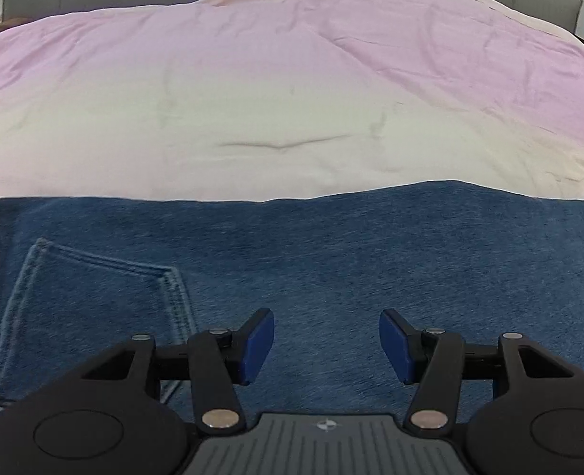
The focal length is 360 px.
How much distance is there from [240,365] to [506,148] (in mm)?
452

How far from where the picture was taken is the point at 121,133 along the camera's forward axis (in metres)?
0.346

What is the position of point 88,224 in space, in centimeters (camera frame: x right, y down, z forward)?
(-15.3, -0.9, 23.4)

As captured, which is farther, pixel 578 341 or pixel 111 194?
pixel 111 194

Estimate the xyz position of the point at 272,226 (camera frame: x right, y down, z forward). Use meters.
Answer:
(-0.015, -0.008, 0.260)

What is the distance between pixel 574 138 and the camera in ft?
1.445

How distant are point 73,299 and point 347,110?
13.39 inches

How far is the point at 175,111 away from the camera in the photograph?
0.376 m

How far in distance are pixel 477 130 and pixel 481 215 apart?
0.191 m

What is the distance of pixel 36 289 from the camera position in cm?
19.8

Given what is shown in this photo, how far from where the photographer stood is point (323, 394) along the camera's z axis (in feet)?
0.611

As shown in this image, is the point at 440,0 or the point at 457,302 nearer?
the point at 457,302

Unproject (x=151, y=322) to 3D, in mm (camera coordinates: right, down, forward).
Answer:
(-88, 53, 204)

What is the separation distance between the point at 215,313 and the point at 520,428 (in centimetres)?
18.9

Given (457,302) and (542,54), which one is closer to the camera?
(457,302)

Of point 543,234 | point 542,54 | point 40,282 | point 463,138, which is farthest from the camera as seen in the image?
point 542,54

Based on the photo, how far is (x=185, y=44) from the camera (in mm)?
468

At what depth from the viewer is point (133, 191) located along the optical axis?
29.9 cm

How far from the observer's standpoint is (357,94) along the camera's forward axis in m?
0.412

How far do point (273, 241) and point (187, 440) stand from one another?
0.662ft

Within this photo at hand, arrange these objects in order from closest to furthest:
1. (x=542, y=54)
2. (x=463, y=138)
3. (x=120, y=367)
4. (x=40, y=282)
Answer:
(x=120, y=367) < (x=40, y=282) < (x=463, y=138) < (x=542, y=54)

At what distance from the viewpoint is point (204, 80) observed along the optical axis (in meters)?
0.413

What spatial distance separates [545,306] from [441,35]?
488 millimetres
